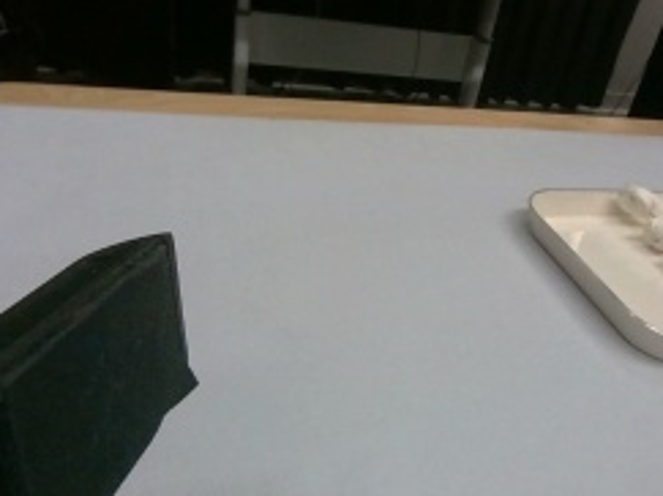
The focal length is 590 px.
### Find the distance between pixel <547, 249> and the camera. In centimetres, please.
33.6 cm

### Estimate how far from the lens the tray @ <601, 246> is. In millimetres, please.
353 mm

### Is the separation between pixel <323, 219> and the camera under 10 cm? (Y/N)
N

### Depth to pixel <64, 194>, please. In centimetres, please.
32.9 cm

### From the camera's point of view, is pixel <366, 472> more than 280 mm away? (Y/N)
N

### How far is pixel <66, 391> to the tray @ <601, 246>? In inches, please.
13.7 in

